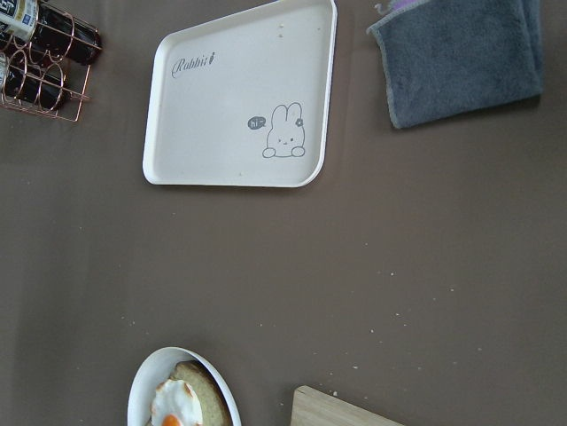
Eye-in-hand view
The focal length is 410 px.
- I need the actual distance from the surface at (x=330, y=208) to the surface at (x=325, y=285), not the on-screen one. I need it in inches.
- It comes to 3.1 inches.
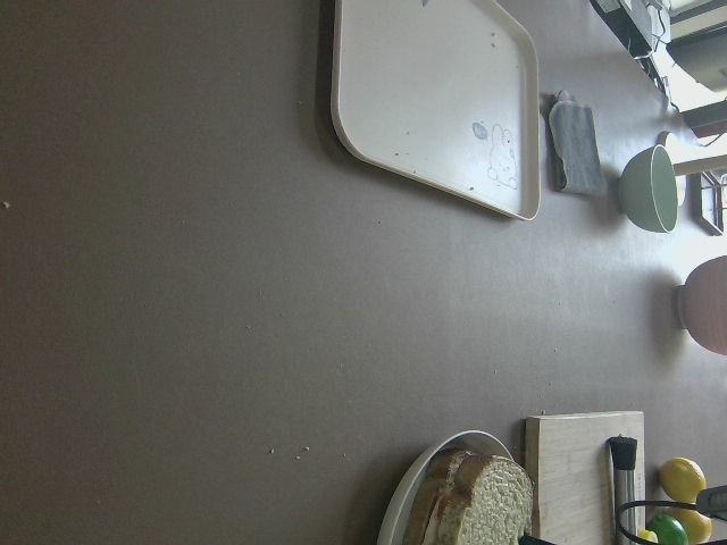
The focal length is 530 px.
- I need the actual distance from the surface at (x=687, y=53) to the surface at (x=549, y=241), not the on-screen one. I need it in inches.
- It comes to 27.0 inches.
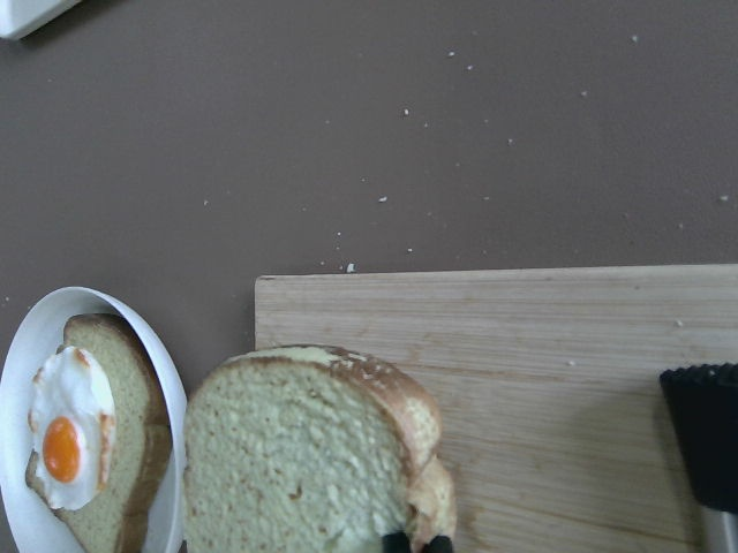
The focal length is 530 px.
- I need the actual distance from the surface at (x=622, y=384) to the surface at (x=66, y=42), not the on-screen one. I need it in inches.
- It comes to 19.1 inches.
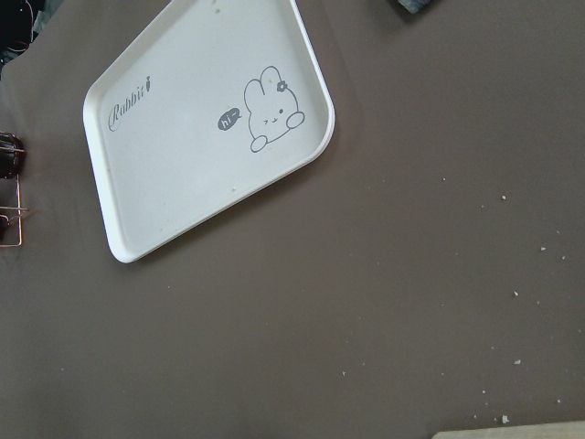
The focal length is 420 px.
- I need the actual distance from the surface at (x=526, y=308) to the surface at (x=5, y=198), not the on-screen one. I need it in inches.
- It comes to 28.5 inches.
